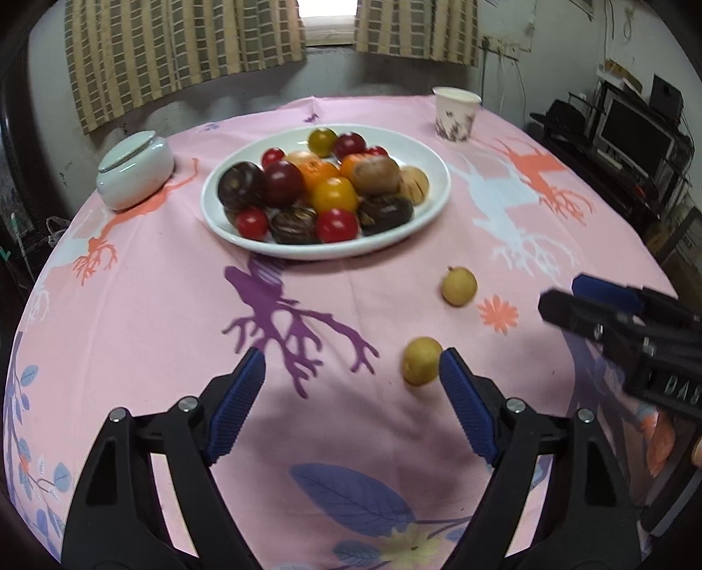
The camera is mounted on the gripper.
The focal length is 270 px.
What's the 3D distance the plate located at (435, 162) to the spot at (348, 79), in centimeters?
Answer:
I'd say 80.4 cm.
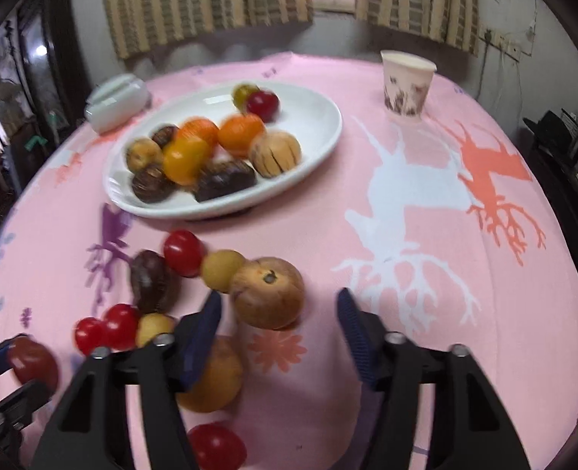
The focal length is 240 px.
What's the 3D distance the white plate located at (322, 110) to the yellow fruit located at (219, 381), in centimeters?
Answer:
I'd say 25.6 cm.
